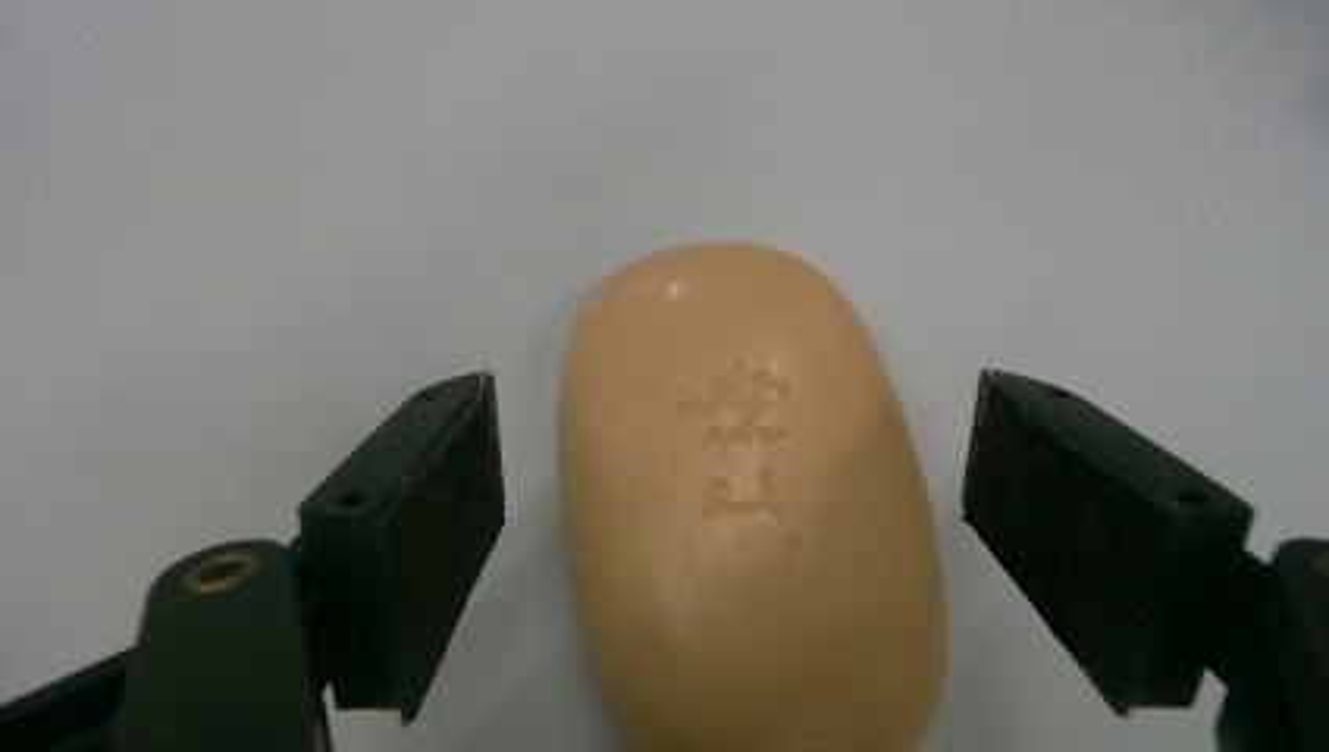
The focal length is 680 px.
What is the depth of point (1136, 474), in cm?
7.0
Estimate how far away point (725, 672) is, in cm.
9.2
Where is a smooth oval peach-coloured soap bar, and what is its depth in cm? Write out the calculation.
Pixel: (750, 512)
Edges: (562, 498), (926, 498)
Size in the image = 926 − 562 = 364 px
Physical size ≈ 5.7 cm
Distance = focal length × physical size / size in the image = 680 × 5.7 / 364 = 10.6 cm
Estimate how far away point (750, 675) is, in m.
0.091
